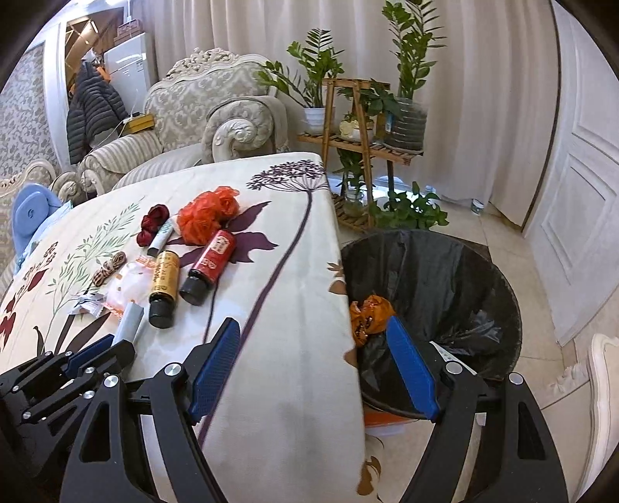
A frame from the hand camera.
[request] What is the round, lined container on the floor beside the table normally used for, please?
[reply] It is normally used for collecting rubbish.
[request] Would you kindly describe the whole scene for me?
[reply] A table with a floral-patterned cloth holds two small bottles, a crumpled orange bag and some other small items. Beside it on the tiled floor is an open bin with a dark liner. Ornate patterned seating, potted plants on a wooden rack and pale curtains are in the background.
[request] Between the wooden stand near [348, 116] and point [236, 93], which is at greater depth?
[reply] point [236, 93]
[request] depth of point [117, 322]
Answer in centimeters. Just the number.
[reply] 15.7
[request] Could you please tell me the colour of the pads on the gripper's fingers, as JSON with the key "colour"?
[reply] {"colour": "blue"}
